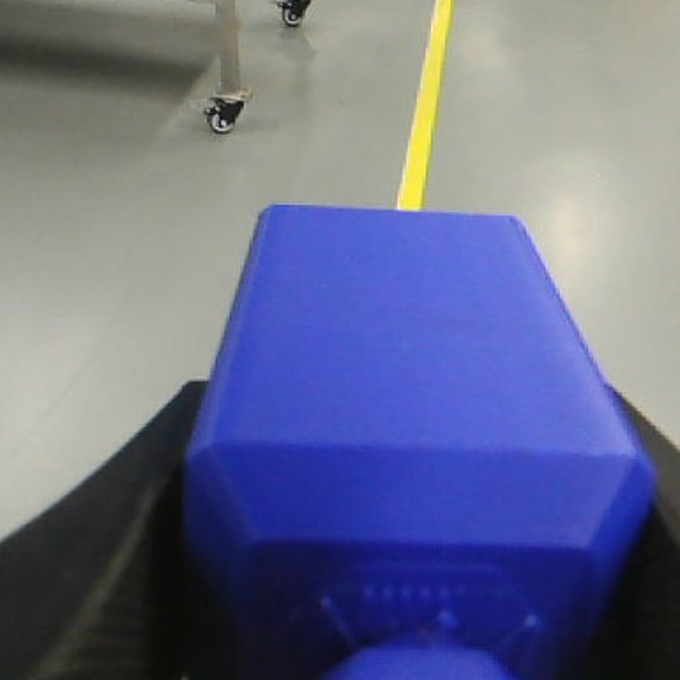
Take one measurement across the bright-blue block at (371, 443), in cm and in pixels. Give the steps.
True size ≈ 4.5 cm
Endpoints: (191, 443), (636, 443)
Apparent size = 636 − 191 = 445 px
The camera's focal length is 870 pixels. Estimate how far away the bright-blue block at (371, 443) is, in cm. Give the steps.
Depth = focal length × true size / apparent size = 870 × 4.5 / 445 = 8.8 cm
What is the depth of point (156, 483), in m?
0.089
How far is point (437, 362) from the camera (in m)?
0.102
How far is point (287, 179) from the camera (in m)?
2.074
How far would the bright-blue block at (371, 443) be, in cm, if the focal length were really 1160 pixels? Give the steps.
Depth = focal length × true size / apparent size = 1160 × 4.5 / 445 = 11.7 cm
